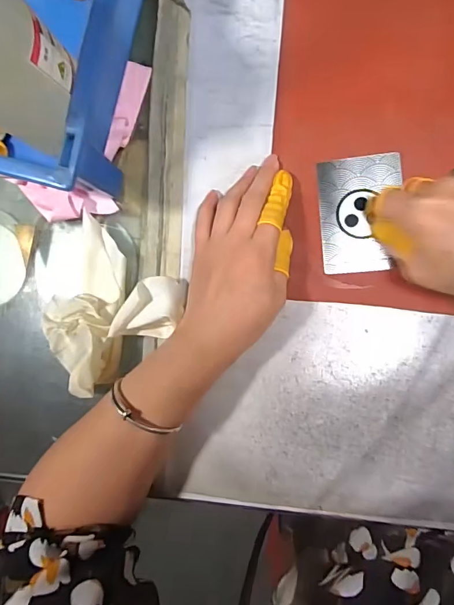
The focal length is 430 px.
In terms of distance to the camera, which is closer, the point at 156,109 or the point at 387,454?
the point at 387,454

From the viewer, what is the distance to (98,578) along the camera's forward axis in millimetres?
255

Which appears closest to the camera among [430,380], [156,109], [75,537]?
[75,537]

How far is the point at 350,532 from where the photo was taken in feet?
1.375

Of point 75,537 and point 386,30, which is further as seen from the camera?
point 386,30

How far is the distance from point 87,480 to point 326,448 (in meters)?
0.179

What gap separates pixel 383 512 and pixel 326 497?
4.3cm

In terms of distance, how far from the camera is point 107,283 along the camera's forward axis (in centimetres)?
36.7

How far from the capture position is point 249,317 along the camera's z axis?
0.977 ft

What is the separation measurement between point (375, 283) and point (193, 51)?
0.245m

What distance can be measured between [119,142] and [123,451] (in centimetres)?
24.5

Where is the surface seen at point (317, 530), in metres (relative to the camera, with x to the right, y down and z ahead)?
(0.091, 0.229, 0.427)

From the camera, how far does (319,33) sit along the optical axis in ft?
1.123

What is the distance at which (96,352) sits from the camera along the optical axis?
0.329 m

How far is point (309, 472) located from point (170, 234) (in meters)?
0.220

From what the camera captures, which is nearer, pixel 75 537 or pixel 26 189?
pixel 75 537

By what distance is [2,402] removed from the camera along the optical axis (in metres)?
0.386

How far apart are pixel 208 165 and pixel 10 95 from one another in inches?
5.94

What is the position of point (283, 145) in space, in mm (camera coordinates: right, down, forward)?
(45, -125, 340)

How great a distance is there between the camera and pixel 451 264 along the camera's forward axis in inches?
10.19

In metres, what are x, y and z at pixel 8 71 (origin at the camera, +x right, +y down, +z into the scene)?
(-0.130, -0.138, 0.253)

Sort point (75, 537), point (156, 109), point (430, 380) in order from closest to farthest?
1. point (75, 537)
2. point (430, 380)
3. point (156, 109)

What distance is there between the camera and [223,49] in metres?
0.354
